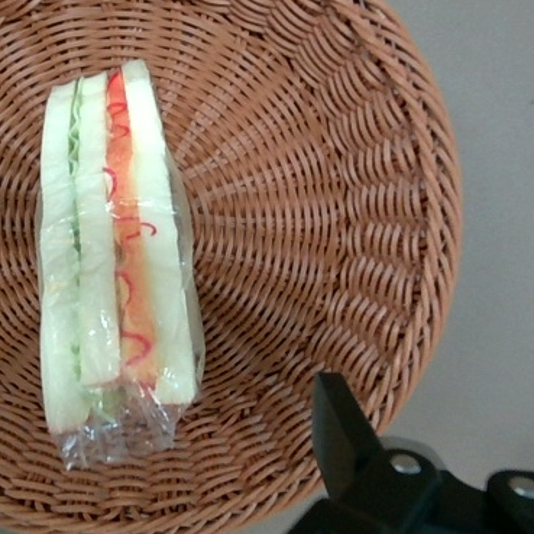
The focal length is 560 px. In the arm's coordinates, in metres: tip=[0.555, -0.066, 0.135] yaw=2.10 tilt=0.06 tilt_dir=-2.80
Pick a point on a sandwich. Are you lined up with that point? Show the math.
Sandwich: at (115, 281)
Going straight down, the gripper lands at: (153, 369)
Gap right in the image ≈ -0.012 m
Gap up in the image ≈ 0.025 m
Image right, in the arm's axes = (cos(yaw), sin(yaw)) = (cos(2.10), sin(2.10)) = (-0.505, 0.863)
Image up, in the arm's axes = (-sin(yaw), cos(yaw)) = (-0.863, -0.505)
Move = gap right · image right + gap up · image up = -0.012 · (-0.505, 0.863) + 0.025 · (-0.863, -0.505) = (-0.016, -0.023) m
New position = tip + move = (0.555, -0.066) + (-0.016, -0.023) = (0.539, -0.089) m
Length of the move = √((-0.016)² + (-0.023)²) = 0.028 m
Lined up (within 0.02 m)? 0.028 ≥ 0.02, so no
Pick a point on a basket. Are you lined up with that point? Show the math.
Basket: at (335, 136)
Going straight down, the gripper lands at: (153, 369)
Gap right in the image ≈ 0.085 m
Gap up in the image ≈ 0.070 m
Image right, in the arm's axes = (cos(yaw), sin(yaw)) = (cos(2.10), sin(2.10)) = (-0.505, 0.863)
Image up, in the arm's axes = (-sin(yaw), cos(yaw)) = (-0.863, -0.505)
Move = gap right · image right + gap up · image up = 0.085 · (-0.505, 0.863) + 0.070 · (-0.863, -0.505) = (-0.103, 0.038) m
New position = tip + move = (0.555, -0.066) + (-0.103, 0.038) = (0.452, -0.028) m
Length of the move = √((-0.103)² + 0.038²) = 0.110 m
Lined up (within 0.02 m)? 0.110 ≥ 0.02, so no
